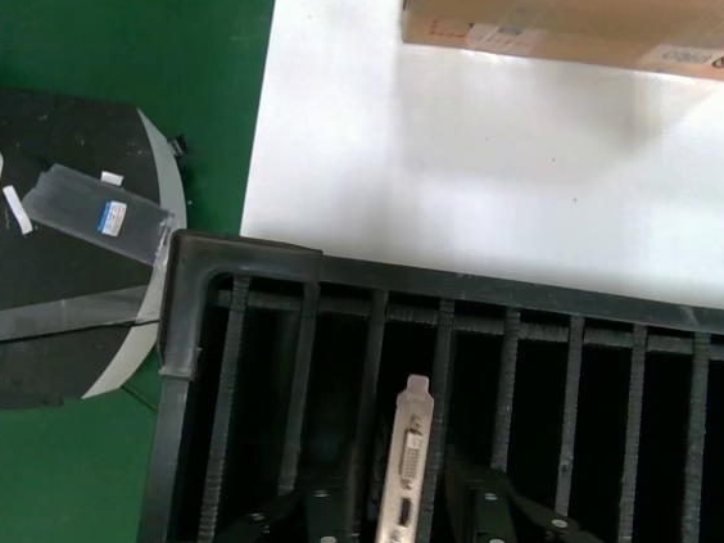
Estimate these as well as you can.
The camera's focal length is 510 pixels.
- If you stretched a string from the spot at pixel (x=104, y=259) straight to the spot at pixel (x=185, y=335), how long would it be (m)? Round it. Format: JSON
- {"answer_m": 0.70}
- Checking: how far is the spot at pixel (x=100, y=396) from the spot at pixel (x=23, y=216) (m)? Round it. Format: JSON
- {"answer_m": 0.42}
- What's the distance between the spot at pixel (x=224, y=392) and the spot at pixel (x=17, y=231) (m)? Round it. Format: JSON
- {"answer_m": 0.79}
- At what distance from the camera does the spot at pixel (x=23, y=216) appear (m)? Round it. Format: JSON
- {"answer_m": 0.85}
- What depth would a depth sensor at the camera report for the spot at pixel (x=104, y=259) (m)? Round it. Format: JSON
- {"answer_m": 0.85}
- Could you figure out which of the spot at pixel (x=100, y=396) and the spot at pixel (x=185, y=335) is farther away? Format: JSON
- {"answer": "spot at pixel (x=100, y=396)"}
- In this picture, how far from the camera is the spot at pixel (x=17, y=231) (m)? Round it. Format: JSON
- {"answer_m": 0.84}
